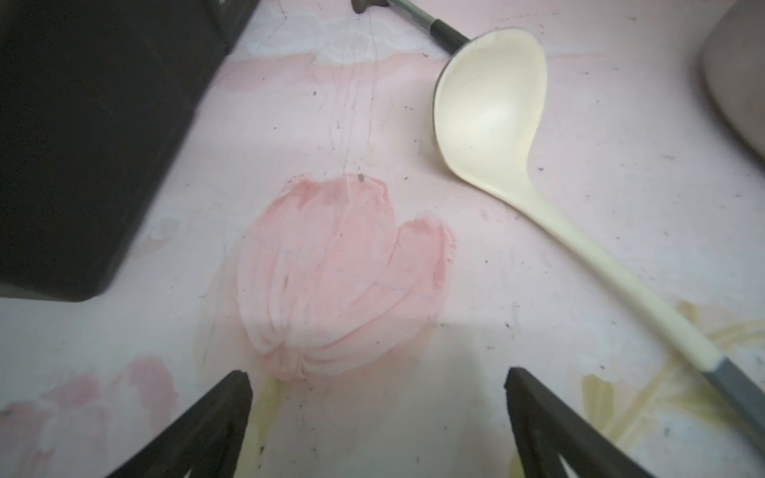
Query: By how much should the gripper move forward to bring its tips level with the spoon located at 492,80?
Options: 10.0 cm | 4.5 cm
Result: 10.0 cm
Query: Which way is the spoon located at 492,80 from the gripper, left or right?
Options: left | right
Result: right
Query: Quick sanity check: is the black grip located at 447,37 closer than 40 cm to the end effector tips?
Options: Yes | No
Result: Yes
Query: Please tell me how far I should go up or down in the tool frame to center on the spoon located at 492,80.
Options: up: 9.1 cm | down: 9.1 cm
Result: up: 9.1 cm
